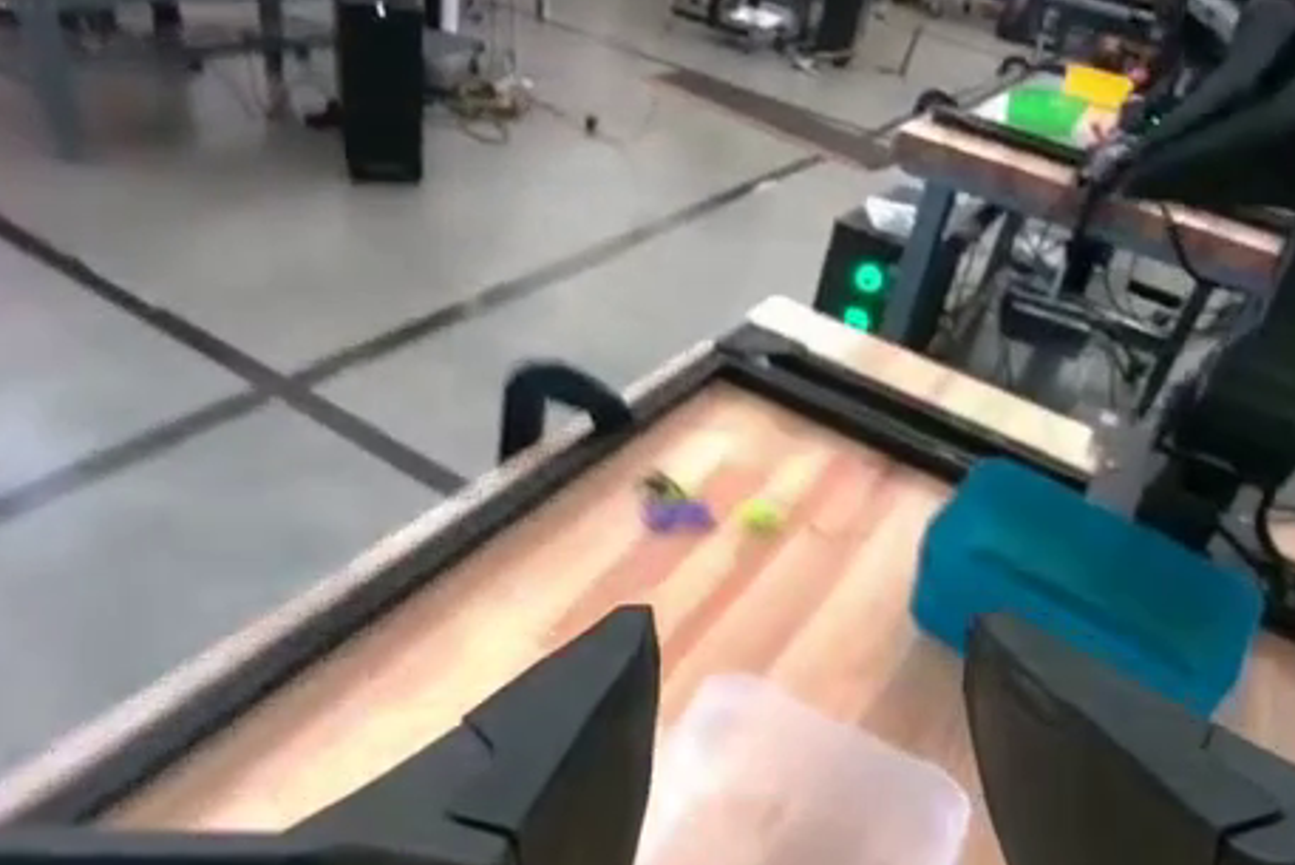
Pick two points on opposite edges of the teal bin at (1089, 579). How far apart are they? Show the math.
True span ≈ 18.3 cm
Edges: (928, 531), (1240, 672)
Span in the image = √((1240 − 928)² + (672 − 531)²) = 342 px
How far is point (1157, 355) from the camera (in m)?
2.48
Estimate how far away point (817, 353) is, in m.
0.81
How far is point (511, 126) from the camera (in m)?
3.82
